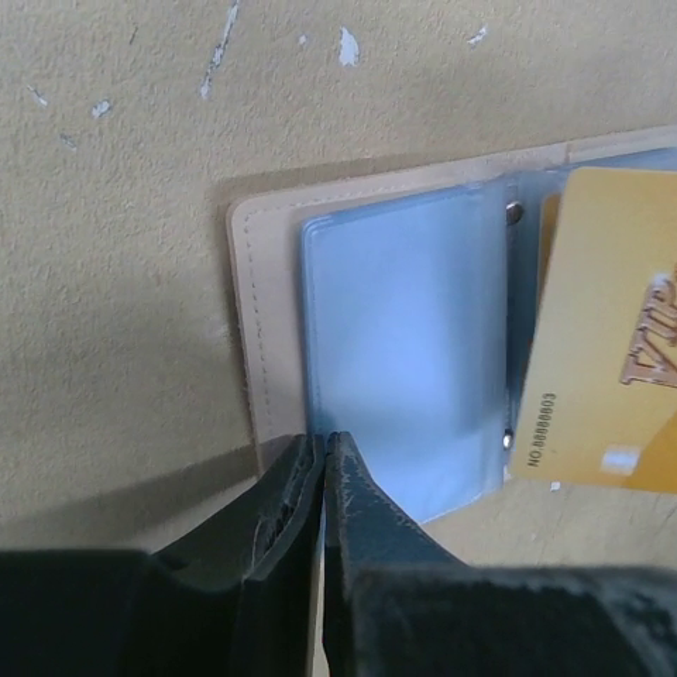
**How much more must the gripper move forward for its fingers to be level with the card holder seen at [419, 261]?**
Close to 3.3 cm.

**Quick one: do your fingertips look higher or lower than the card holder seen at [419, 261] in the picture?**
The fingertips are lower in the picture.

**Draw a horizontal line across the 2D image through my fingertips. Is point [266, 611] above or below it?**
In the 2D image, point [266, 611] is below the fingertips.

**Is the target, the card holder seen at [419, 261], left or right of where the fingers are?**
That's right.

